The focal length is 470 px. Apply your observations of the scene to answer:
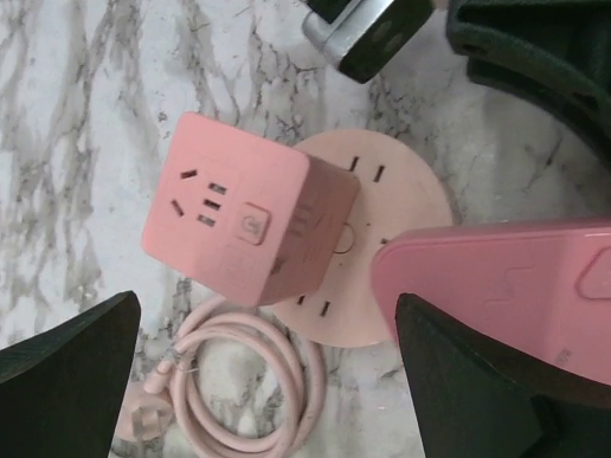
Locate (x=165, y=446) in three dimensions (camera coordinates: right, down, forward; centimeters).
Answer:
(-9.2, 14.3, 29.4)

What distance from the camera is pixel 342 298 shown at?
0.705 feet

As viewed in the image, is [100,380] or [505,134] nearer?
[100,380]

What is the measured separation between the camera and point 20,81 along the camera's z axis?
0.372 m

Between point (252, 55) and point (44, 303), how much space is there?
248mm

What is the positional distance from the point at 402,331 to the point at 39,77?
1.170 feet

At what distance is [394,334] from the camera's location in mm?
169

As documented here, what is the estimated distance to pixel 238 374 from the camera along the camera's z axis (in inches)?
10.65

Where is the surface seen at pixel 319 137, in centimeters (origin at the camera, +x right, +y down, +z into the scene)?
(0.6, -4.3, 22.1)

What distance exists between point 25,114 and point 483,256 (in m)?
0.373

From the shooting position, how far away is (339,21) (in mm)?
170

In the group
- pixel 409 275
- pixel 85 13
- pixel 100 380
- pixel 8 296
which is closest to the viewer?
pixel 100 380

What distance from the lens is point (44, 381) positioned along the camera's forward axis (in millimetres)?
89

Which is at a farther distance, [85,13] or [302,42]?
[85,13]

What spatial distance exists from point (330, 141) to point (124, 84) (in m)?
0.179

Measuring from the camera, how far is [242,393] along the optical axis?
0.269 meters

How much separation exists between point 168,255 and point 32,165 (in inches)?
9.84

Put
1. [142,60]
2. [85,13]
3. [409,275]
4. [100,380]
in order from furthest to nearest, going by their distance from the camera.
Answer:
[85,13] > [142,60] > [409,275] > [100,380]

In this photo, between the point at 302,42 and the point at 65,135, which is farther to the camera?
the point at 65,135

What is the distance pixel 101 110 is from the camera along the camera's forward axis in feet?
1.077

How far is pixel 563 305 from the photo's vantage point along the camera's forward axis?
0.456 ft

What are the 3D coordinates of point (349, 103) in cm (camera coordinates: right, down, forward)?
(2.3, -6.5, 24.6)

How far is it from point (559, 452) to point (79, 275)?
1.108 feet
